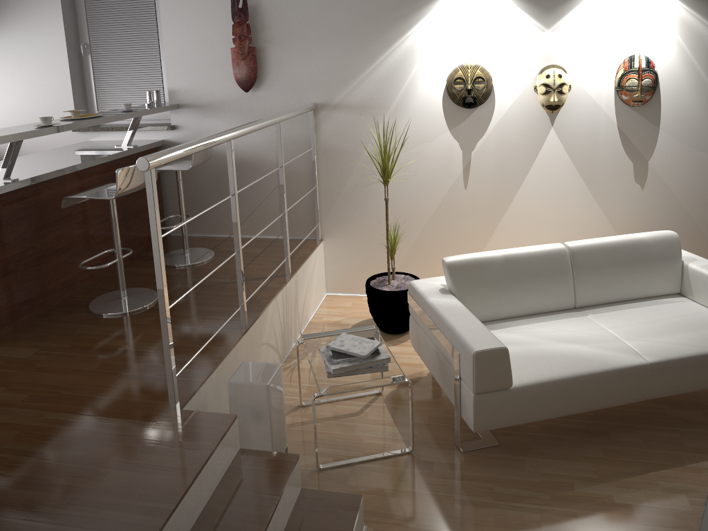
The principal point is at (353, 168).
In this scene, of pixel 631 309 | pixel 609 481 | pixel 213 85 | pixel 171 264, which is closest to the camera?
pixel 609 481

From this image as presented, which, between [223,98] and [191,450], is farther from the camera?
[223,98]

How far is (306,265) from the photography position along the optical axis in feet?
13.9

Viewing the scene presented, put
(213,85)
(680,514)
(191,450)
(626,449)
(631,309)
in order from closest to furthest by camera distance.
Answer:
1. (191,450)
2. (680,514)
3. (626,449)
4. (631,309)
5. (213,85)

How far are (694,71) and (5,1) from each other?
5133mm

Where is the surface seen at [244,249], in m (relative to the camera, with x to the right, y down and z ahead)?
(-0.81, 0.60, 4.49)

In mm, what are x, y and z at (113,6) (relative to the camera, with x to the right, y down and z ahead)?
(-1913, -1290, 4820)

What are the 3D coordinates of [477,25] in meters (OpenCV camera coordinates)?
(0.84, -0.98, 4.14)

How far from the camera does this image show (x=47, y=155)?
4216 millimetres

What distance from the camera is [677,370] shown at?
284 centimetres

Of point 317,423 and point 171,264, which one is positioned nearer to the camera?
point 317,423

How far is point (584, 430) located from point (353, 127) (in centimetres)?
245

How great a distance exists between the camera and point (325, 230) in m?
4.66

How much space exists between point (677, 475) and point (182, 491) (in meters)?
2.08

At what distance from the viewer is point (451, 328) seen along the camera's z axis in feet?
9.27

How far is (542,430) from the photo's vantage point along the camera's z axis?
9.71 feet

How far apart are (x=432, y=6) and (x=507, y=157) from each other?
117cm

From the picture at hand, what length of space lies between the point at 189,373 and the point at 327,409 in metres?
0.84

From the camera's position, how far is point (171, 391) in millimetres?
2463

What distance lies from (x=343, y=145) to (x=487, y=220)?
3.86 feet

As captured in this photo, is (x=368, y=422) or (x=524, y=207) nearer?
(x=368, y=422)

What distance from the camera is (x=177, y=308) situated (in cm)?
349

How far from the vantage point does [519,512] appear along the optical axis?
244 cm
